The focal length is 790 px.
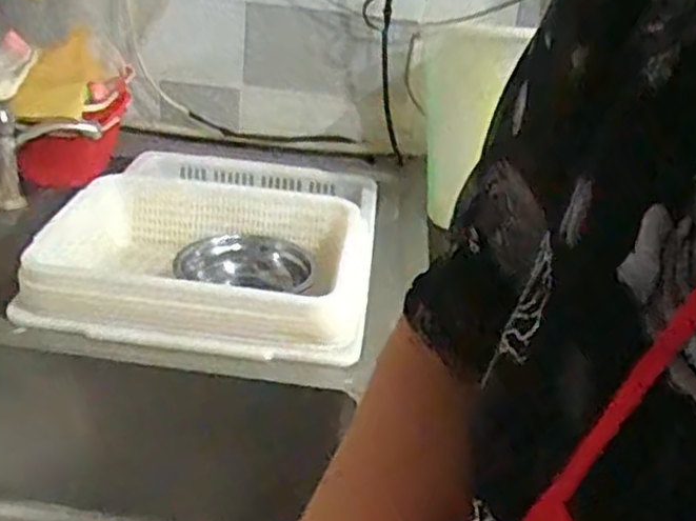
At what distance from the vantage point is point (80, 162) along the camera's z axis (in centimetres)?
117.2

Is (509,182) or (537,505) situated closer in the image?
(537,505)

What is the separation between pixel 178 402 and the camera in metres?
0.855

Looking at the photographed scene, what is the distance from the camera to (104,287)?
2.894ft

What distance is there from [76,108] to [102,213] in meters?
0.200

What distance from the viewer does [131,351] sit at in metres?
0.858

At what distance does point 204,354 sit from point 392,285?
0.418 meters

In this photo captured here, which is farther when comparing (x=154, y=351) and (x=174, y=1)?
(x=174, y=1)

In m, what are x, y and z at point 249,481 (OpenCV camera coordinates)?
(-0.113, 0.252, 0.894)

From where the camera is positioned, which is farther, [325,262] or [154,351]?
[325,262]

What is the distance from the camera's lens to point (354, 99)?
137.0 cm

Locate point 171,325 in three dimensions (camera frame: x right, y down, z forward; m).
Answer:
(-0.196, 0.072, 0.868)

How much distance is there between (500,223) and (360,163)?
1.023 m

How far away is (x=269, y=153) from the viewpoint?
1369 millimetres

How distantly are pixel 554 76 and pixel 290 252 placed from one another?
0.782 meters

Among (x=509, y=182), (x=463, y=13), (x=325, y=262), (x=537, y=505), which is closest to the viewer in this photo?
(x=537, y=505)

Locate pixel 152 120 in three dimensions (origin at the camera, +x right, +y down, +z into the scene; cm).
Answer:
(-35.2, -25.2, 141.1)

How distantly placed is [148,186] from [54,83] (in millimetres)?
224

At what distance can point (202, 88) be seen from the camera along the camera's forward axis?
1424mm

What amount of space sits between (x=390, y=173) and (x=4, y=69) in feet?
2.019

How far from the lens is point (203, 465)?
884 millimetres

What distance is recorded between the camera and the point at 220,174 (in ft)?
4.240

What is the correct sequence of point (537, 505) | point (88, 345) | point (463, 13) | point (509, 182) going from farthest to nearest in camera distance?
1. point (463, 13)
2. point (88, 345)
3. point (509, 182)
4. point (537, 505)
